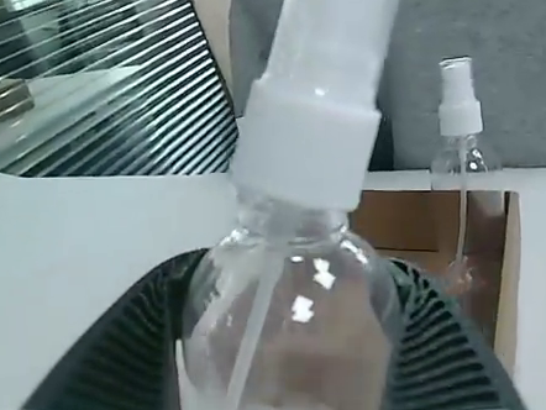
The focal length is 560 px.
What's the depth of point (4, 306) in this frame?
48.9 centimeters.
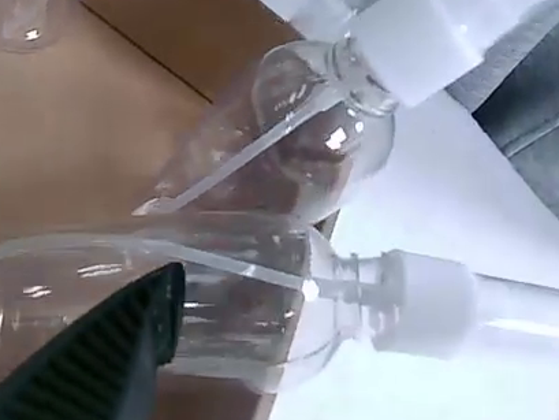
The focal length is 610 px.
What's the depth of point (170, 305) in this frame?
12.1 centimeters.
